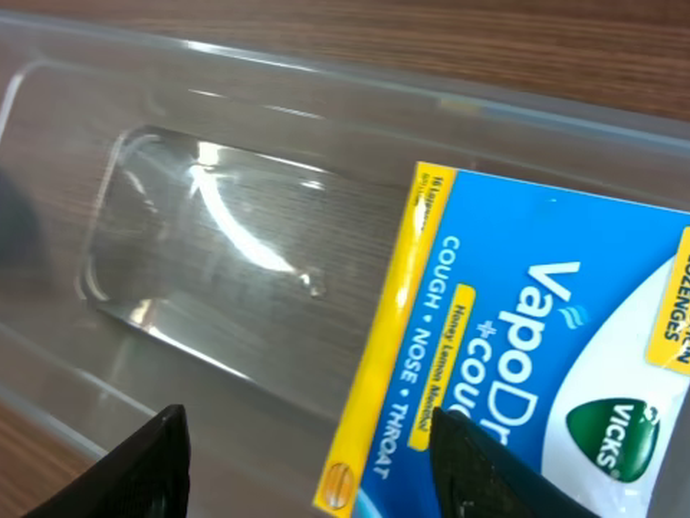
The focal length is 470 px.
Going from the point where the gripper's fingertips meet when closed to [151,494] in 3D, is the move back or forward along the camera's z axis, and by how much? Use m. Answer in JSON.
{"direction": "back", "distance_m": 0.023}

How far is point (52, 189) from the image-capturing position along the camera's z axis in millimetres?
282

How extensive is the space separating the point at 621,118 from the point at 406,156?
0.291 feet

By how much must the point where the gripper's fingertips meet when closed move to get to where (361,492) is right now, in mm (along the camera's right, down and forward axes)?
(9, 32, 37)

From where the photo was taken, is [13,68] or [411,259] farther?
[13,68]

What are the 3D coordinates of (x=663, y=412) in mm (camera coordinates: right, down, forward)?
(73, 35, 111)

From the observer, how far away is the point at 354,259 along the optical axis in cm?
22.1

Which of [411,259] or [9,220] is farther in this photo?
[9,220]

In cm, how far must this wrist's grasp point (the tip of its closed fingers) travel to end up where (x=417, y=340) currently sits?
4.4

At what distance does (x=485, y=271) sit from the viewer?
126 mm

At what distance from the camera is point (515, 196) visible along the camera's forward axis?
0.419ft

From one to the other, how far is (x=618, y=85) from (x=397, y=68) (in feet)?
0.310

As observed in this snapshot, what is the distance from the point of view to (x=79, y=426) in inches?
10.16

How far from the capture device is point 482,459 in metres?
0.071

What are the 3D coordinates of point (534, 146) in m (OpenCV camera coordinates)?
(0.081, -0.049, 0.204)

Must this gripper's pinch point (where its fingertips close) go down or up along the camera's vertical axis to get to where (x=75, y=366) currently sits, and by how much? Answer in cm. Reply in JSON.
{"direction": "down", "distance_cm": 2.8}

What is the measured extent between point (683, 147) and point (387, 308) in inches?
5.67

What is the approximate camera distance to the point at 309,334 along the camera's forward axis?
0.224 meters

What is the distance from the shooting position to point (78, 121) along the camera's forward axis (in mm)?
282

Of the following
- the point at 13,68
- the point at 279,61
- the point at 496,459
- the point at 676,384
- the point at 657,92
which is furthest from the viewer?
the point at 13,68

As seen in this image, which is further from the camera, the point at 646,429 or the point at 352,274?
the point at 352,274

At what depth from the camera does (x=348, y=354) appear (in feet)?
0.714

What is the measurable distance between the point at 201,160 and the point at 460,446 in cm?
21.7

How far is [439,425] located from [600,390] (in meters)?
0.048

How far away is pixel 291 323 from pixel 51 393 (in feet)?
0.526

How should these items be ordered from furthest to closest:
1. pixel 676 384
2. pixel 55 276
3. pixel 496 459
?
pixel 55 276 → pixel 676 384 → pixel 496 459

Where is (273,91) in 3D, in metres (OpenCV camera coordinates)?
(-0.038, -0.088, 0.244)
